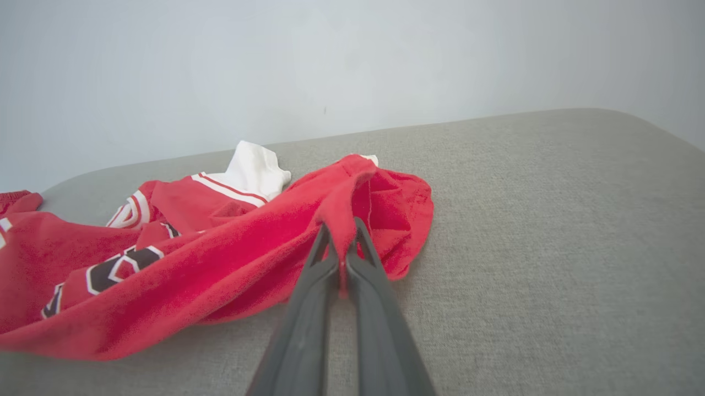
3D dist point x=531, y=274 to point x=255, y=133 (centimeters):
59.4
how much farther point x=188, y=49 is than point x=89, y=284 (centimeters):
36.6
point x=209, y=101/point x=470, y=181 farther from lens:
point x=209, y=101
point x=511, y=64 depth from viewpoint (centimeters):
47.8
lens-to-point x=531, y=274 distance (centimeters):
17.0
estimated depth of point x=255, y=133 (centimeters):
60.8
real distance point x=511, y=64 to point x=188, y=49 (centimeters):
61.1
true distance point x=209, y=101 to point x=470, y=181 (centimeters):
57.1
